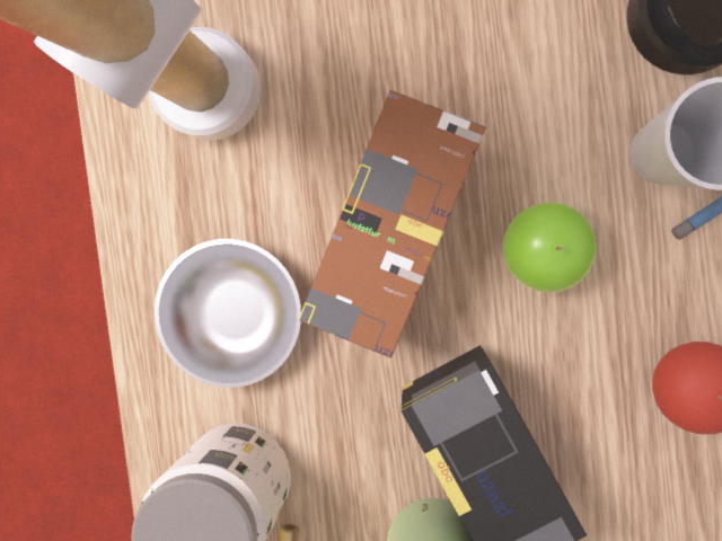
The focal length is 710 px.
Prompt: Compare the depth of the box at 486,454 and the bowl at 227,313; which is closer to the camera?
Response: In the depth comparison of the box at 486,454 and the bowl at 227,313, the closer one is the box.

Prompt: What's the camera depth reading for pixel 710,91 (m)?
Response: Pixel 710,91 lies at roughly 0.437 metres from the camera.

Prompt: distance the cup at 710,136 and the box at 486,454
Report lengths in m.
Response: The real-world distance between the cup at 710,136 and the box at 486,454 is approximately 0.263 metres.

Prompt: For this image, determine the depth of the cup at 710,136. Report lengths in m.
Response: The camera depth at the cup at 710,136 is 0.488 metres.

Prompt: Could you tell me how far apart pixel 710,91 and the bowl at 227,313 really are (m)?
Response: The actual distance between pixel 710,91 and the bowl at 227,313 is close to 0.362 metres.

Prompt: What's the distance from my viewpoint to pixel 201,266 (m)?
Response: The camera is separated from pixel 201,266 by 0.536 metres.

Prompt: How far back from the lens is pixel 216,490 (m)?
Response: The z-distance from the camera to pixel 216,490 is 0.429 metres.

